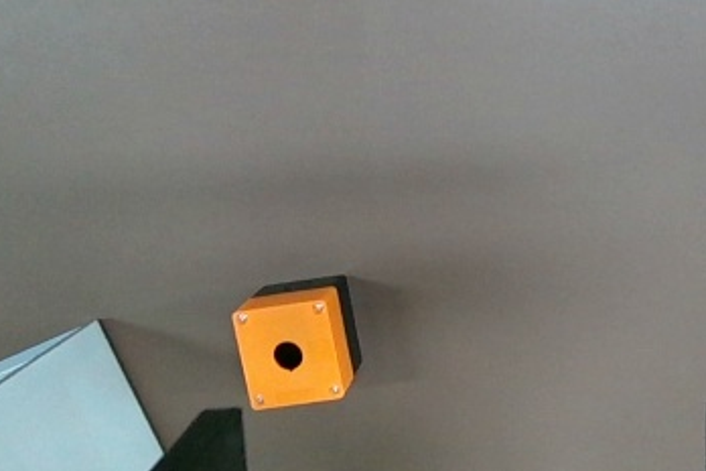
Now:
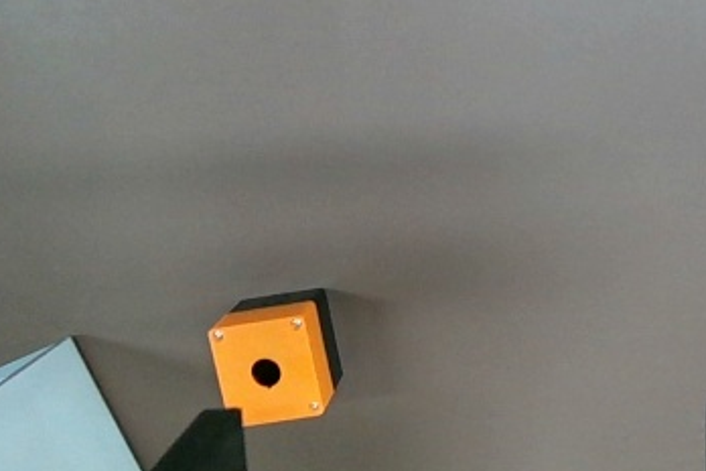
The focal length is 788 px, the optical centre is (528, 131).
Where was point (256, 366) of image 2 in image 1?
[278, 349]
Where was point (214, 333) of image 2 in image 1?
[238, 316]
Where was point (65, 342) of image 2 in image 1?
[91, 325]
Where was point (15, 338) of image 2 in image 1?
[43, 320]
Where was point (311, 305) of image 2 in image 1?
[332, 291]
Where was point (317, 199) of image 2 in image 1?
[339, 187]
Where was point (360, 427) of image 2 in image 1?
[378, 413]
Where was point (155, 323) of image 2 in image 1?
[179, 308]
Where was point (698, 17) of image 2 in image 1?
out of view
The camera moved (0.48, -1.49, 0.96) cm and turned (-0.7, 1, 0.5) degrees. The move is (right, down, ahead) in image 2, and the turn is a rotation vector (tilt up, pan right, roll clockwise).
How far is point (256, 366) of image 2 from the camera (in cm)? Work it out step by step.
Same point in image 1: (278, 349)
Lens distortion: small
Without the rotation = (278, 349) rotated by (0.7, -1, -0.5) degrees = (266, 342)
Shift in y = 342 - 366 = -24 px
Pixels from centre = 342 - 131 = 211 px
Depth = (focal length * move down - pixels from centre * move ahead) / shift = (788 * (-1.49) - 211 * 0.96) / (-24) = (-1174.12 - 202.56) / (-24) = -1376.68 / (-24) = 57.4 cm
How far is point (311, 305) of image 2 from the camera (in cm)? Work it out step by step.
Same point in image 1: (332, 291)
Lens distortion: small
Without the rotation = (332, 291) rotated by (0.7, -1, -0.5) degrees = (319, 283)
Shift in y = 283 - 305 = -22 px
Pixels from centre = 283 - 131 = 152 px
Depth = (focal length * move down - pixels from centre * move ahead) / shift = (788 * (-1.49) - 152 * 0.96) / (-22) = (-1174.12 - 145.92) / (-22) = -1320.04 / (-22) = 60.0 cm
